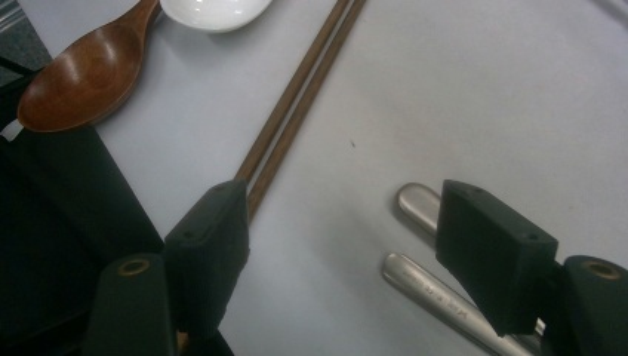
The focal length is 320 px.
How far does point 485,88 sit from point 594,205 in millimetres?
71

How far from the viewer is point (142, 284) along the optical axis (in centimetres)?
6.0

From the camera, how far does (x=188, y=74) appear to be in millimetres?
163

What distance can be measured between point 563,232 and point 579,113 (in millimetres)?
58

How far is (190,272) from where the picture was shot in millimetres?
66

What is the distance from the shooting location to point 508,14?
0.540 feet

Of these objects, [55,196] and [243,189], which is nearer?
[243,189]

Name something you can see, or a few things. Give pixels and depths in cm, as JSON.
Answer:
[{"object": "metal handles", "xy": [422, 285], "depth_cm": 13.4}]

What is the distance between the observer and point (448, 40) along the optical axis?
162 mm

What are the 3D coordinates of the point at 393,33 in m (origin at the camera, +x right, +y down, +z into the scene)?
(0.041, -0.074, 0.164)

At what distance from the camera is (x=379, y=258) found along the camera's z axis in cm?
13.9

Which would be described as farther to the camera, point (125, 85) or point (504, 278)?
point (125, 85)

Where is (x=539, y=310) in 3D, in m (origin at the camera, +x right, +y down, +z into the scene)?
(0.049, 0.029, 0.070)

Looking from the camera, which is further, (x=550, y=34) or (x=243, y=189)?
(x=550, y=34)

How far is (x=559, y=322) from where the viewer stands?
62 millimetres

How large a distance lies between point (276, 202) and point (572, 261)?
0.107 meters

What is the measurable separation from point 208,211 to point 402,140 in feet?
0.335

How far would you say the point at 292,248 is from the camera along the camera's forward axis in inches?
5.57
